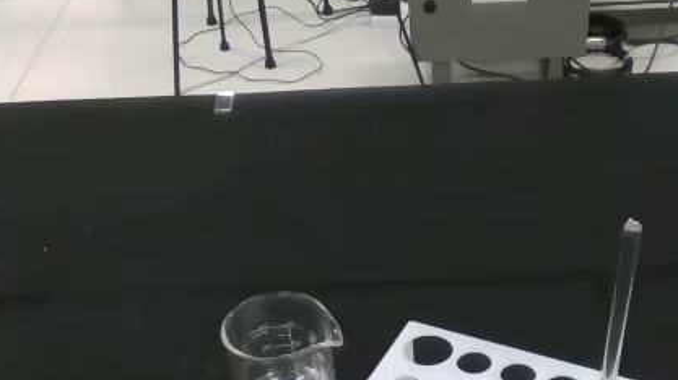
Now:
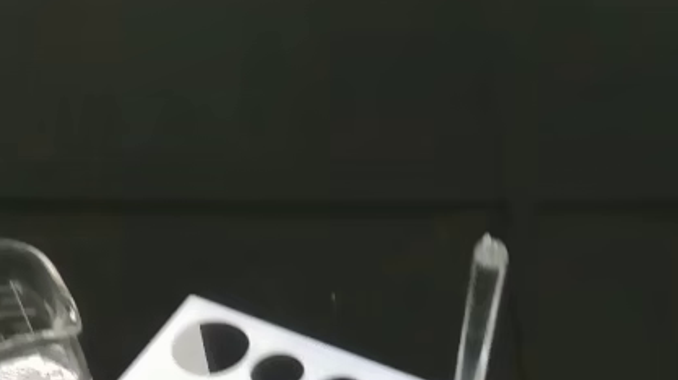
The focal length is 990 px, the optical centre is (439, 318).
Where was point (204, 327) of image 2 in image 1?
[421, 338]
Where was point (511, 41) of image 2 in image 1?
[597, 160]
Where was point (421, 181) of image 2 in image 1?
[542, 259]
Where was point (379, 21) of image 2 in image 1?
[496, 152]
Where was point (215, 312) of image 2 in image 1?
[427, 330]
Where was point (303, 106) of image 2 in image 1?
[447, 213]
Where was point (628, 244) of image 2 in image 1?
out of view
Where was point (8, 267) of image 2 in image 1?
[287, 311]
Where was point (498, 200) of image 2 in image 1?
[600, 269]
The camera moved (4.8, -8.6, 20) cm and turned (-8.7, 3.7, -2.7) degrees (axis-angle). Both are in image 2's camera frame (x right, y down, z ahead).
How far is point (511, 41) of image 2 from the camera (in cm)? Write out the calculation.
In image 1: (597, 160)
Lens distortion: small
With the camera's turn undone = (597, 160) rotated by (8.7, -3.7, 2.7) degrees = (547, 9)
Shift in x = 547 − 511 = 36 px
Pixels from centre = 547 − 439 = 108 px
Depth = (focal length × move right − pixels from centre × move ahead) ÷ shift = (990 × 4.8 − 108 × 20) ÷ 36 = (4752 − 2160) ÷ 36 = 2592 ÷ 36 = 72.0 cm
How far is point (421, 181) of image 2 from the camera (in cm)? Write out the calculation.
In image 1: (542, 259)
Lens distortion: small
With the camera's turn undone = (542, 259) rotated by (8.7, -3.7, 2.7) degrees = (485, 110)
Shift in y = 110 − 181 = -71 px
Pixels from centre = 110 − 318 = -208 px
Depth = (focal length × move down − pixels from centre × move ahead) ÷ shift = (990 × (-8.6) − (-208) × 20) ÷ (-71) = (-8514 − (-4160)) ÷ (-71) = -4354 ÷ (-71) = 61.3 cm
